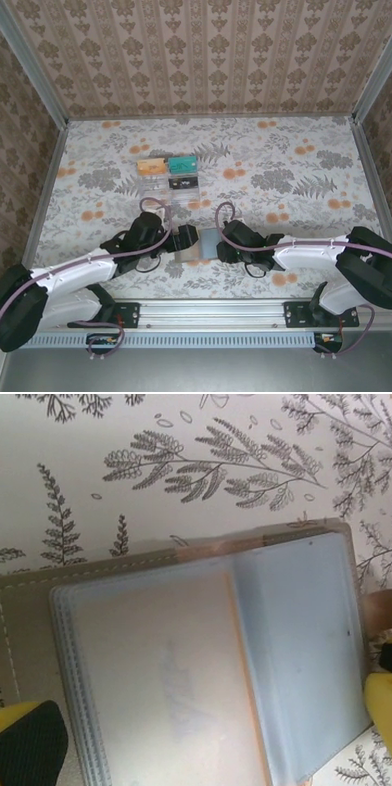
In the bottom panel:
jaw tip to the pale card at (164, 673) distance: 55 millimeters
